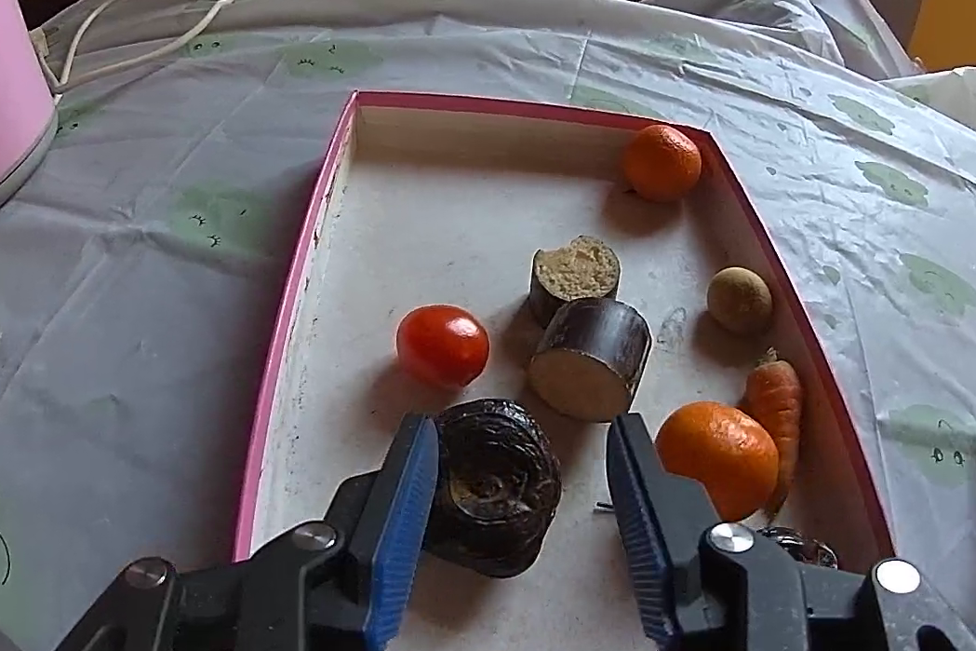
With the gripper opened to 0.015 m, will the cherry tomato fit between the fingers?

no

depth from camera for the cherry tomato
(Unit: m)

0.177

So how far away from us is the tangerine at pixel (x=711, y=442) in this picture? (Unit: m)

0.156

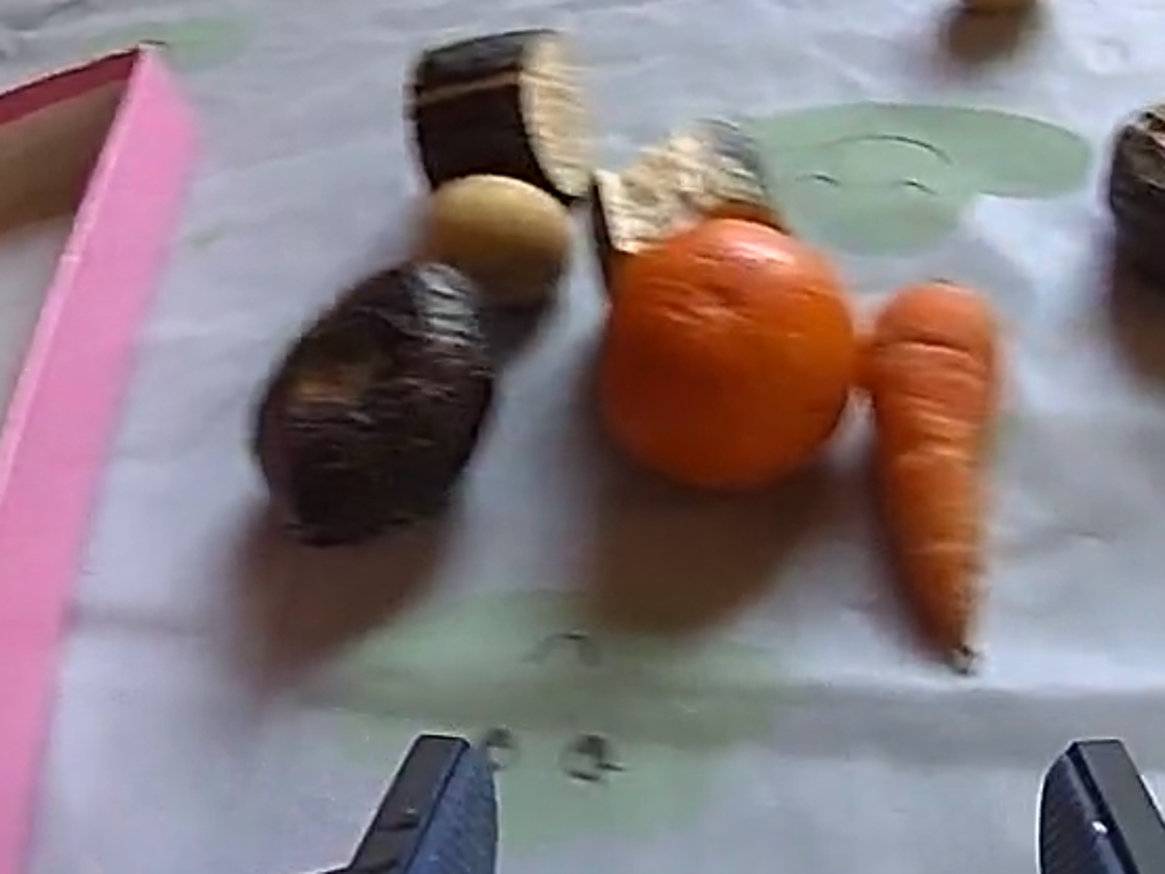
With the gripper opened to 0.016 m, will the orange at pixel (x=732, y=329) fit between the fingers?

no

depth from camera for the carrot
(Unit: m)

0.186

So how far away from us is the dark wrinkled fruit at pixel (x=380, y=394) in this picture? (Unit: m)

0.191

